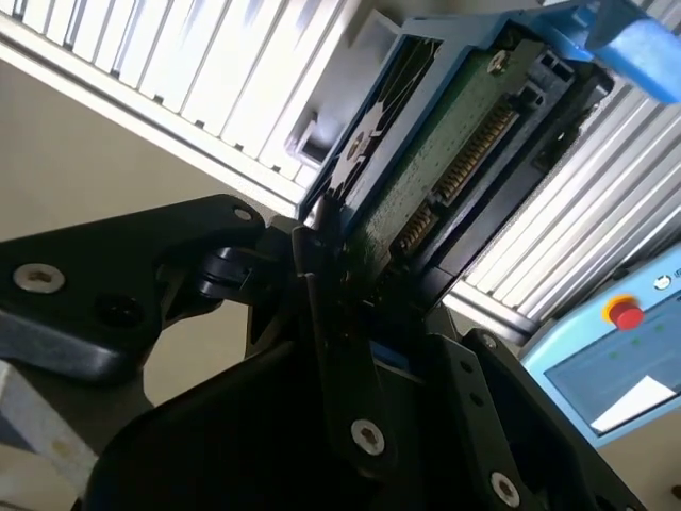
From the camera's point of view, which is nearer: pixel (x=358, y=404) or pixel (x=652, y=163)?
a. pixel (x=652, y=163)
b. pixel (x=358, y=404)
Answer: b
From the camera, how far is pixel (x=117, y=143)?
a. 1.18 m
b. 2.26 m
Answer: a
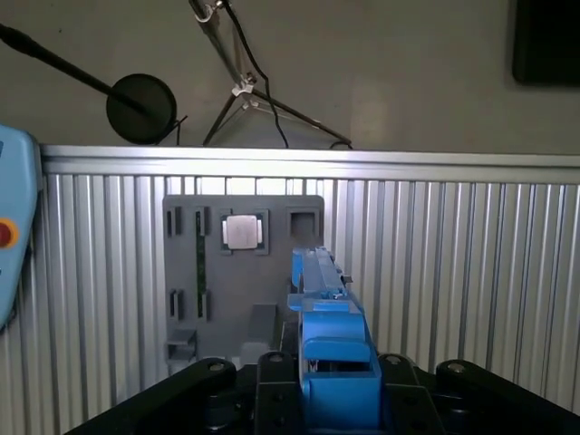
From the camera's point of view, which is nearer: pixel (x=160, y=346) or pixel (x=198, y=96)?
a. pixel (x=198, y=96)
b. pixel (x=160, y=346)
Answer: b
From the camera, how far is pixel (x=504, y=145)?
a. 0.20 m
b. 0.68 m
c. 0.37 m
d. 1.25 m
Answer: d
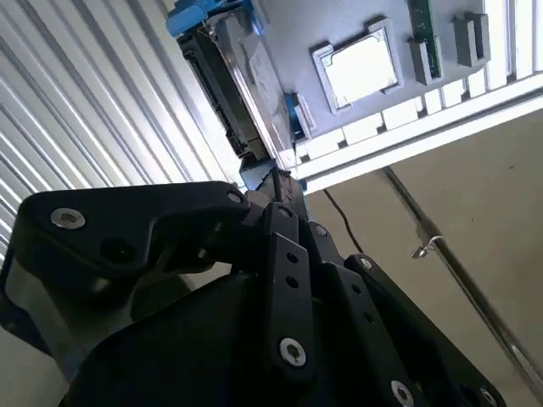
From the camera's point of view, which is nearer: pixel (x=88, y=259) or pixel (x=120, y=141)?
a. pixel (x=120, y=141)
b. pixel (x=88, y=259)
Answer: b
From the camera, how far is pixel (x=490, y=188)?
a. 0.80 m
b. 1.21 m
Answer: b
